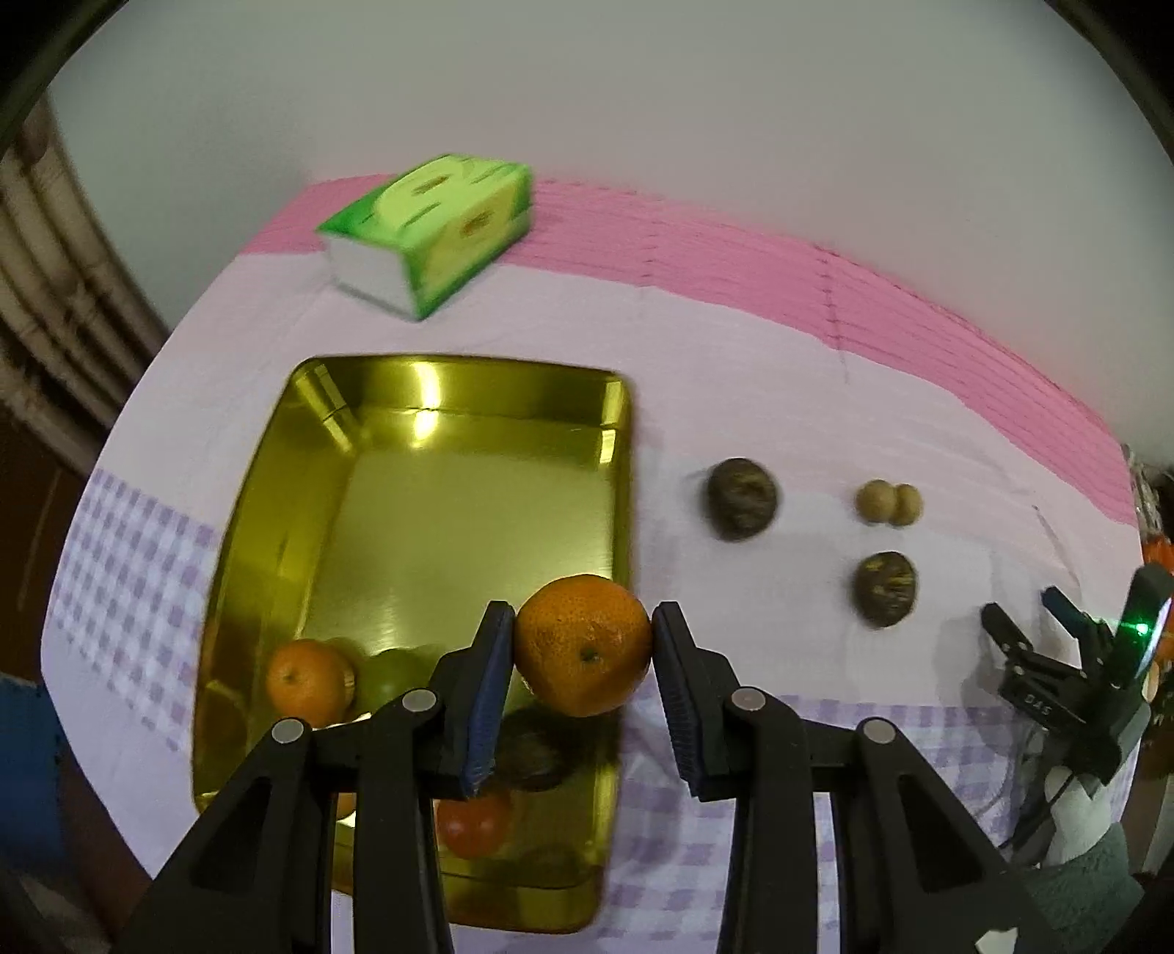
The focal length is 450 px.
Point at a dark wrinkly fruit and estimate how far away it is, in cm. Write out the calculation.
Location: (739, 492)
Edge pixels: (737, 458), (747, 537)
Span in the image = sqrt((747 - 737)**2 + (537 - 458)**2) = 80 px
Real span ~ 3.9 cm
Depth = focal length * real span / span in the image = 450 * 3.9 / 80 = 21.9 cm
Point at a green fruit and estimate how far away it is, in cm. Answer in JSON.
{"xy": [389, 674], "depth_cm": 15.4}
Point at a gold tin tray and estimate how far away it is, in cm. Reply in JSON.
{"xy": [409, 492], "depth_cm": 21.9}
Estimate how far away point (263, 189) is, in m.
0.374
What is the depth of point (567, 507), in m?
0.221
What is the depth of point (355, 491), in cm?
21.7
